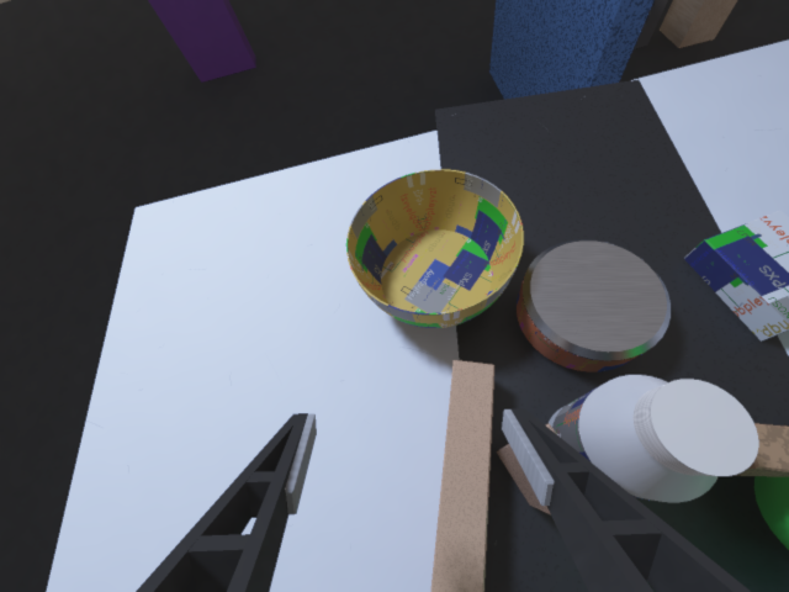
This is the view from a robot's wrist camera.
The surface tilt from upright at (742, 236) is 90 degrees.
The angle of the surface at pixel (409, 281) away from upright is 90 degrees.
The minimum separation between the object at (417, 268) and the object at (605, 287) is 0.9 centimetres.
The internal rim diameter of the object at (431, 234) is 11.2 centimetres.
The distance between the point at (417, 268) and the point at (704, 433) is 19.4 centimetres.
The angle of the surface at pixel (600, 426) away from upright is 28 degrees.
